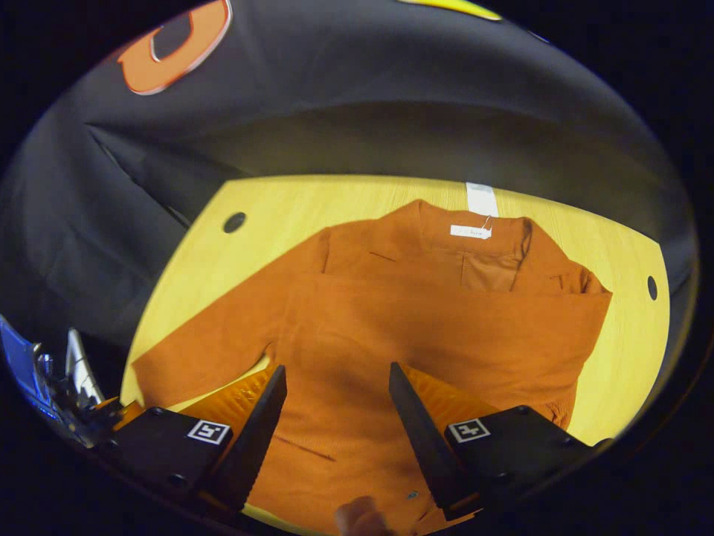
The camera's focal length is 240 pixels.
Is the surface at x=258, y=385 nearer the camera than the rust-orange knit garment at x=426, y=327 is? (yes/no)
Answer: Yes.
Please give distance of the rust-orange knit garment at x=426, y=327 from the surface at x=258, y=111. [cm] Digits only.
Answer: 39
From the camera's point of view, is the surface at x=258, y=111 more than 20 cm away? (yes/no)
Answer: Yes.
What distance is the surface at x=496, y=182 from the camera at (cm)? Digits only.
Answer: 33
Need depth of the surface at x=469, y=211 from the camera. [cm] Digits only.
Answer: 32
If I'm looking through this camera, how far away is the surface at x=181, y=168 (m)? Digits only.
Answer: 0.43
